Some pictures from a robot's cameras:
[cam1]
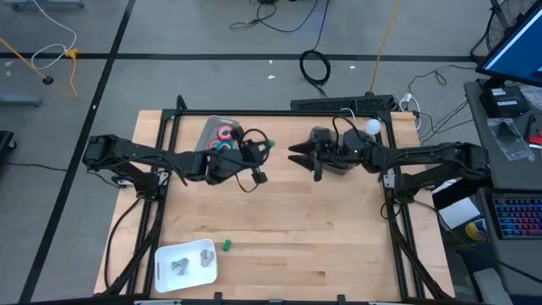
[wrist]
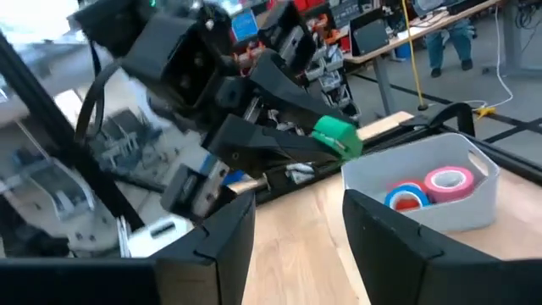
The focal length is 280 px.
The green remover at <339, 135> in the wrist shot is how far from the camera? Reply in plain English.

Somewhere near 6.0 in.

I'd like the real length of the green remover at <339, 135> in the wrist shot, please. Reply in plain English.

I make the green remover at <339, 135> in the wrist shot about 1.3 in.

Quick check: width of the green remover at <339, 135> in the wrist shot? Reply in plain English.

It's about 0.7 in across.

